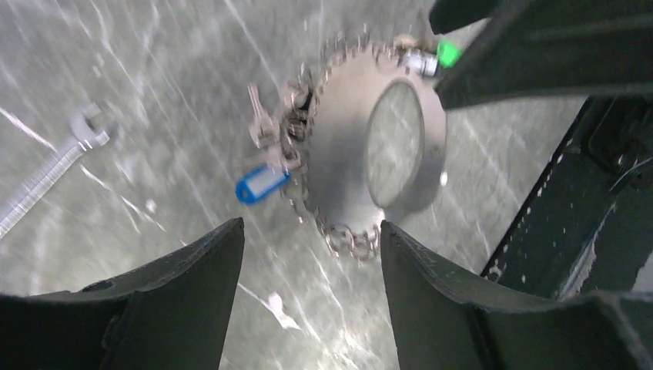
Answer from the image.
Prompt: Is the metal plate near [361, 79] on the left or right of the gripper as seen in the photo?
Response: Right.

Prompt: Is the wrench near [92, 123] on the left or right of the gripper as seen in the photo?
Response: Left.

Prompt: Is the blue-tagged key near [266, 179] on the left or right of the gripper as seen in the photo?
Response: Left.

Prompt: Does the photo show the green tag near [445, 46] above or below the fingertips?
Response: Above.

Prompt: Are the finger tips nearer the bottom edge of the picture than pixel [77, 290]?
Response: No.

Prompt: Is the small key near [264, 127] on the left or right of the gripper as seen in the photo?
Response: Left.

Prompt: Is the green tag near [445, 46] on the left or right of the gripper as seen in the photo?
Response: Right.

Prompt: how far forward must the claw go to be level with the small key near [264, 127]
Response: ~0.135m.

